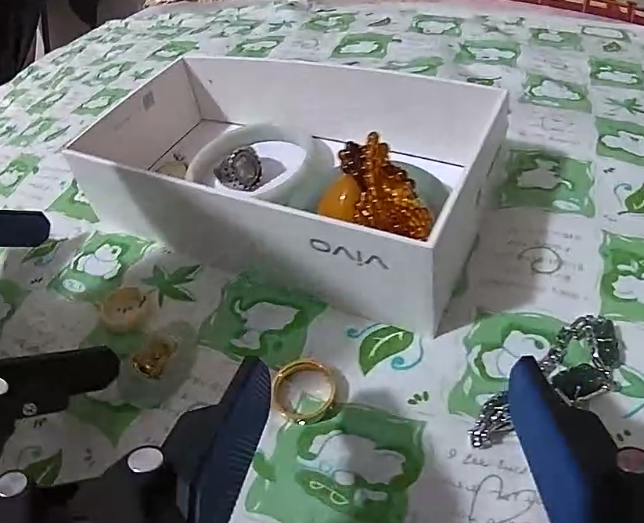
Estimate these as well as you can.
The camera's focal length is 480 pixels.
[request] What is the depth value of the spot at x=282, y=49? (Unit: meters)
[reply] 0.346
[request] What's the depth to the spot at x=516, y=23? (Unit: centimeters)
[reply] 33.8
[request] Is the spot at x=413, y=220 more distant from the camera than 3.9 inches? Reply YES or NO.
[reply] YES
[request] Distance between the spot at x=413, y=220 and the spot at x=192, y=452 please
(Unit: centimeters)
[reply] 10.7
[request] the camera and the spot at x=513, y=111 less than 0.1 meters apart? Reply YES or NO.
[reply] NO
